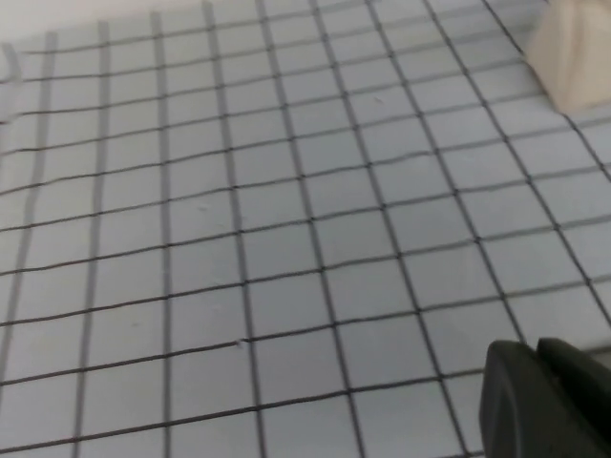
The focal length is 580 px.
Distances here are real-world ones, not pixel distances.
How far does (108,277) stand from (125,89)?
0.621 ft

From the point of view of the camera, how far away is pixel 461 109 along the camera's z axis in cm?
42.6

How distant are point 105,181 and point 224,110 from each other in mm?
106

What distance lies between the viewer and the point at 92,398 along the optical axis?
1.020 ft

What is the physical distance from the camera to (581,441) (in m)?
0.090

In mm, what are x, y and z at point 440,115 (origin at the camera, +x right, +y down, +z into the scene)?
(101, -92, 424)

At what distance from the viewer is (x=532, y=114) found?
41.5 cm

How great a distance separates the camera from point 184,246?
37.0 centimetres

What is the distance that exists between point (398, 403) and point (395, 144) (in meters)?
0.191

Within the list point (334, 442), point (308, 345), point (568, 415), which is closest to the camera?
point (568, 415)

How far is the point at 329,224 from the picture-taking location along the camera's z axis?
0.371 m

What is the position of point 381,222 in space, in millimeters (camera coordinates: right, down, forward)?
(50, -12, 368)

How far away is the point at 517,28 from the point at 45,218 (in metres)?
0.393

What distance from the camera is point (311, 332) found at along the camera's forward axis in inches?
12.75

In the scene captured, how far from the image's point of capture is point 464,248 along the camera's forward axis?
1.148 feet

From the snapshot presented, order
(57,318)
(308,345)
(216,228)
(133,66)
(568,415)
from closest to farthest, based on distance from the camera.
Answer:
(568,415)
(308,345)
(57,318)
(216,228)
(133,66)

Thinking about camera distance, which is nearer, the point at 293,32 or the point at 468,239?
the point at 468,239

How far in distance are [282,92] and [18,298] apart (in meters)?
0.242

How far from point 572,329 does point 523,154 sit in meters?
0.135

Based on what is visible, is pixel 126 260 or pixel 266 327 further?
pixel 126 260

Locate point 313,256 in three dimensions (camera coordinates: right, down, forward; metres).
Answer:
(0.007, 0.009, 0.357)

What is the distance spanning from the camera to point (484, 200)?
37.2 centimetres

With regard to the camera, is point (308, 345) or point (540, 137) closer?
point (308, 345)
